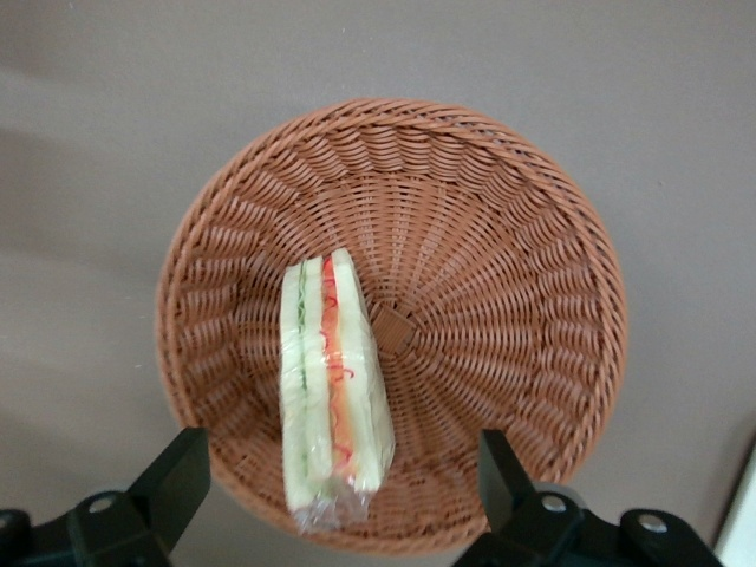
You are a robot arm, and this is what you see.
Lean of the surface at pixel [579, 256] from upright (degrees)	26
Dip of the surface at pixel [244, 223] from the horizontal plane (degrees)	61
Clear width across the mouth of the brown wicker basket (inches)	10.8
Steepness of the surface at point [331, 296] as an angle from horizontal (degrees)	43
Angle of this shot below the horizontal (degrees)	81
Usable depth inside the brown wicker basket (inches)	1.7
